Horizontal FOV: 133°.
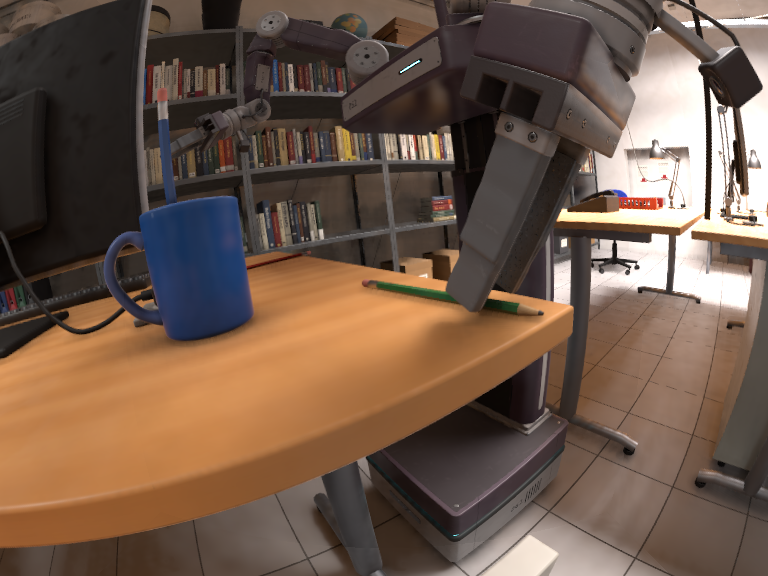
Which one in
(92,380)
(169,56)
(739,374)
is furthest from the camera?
(169,56)

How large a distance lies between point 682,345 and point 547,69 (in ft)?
6.880

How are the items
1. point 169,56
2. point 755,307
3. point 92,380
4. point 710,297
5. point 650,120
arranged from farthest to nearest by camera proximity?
1. point 650,120
2. point 710,297
3. point 169,56
4. point 755,307
5. point 92,380

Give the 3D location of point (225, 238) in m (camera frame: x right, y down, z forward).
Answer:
(-0.109, -0.034, 0.209)

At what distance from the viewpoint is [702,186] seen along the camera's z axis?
2.773m

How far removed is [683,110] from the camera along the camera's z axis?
2659mm

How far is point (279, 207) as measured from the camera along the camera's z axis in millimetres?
1896

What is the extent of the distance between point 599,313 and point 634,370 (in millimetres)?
849

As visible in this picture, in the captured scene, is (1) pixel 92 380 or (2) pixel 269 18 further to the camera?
(2) pixel 269 18

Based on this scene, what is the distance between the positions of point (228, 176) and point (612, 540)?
2.265 meters

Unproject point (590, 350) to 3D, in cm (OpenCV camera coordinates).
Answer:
(113.0, 34.2, 154.8)

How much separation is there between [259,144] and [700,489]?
2.566 metres

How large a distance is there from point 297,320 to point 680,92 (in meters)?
5.372

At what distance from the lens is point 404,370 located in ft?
0.469

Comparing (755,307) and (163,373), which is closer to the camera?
(163,373)

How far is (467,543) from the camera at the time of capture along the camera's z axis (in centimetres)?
58.4

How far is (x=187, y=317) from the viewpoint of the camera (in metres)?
0.197

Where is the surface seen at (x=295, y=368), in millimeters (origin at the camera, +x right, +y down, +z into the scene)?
(-44, 40, 156)

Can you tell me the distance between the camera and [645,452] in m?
0.776

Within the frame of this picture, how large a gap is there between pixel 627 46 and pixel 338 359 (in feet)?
0.667

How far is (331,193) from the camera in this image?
2.592 meters

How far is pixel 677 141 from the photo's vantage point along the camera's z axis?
9.519ft

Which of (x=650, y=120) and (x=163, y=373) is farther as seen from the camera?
(x=650, y=120)
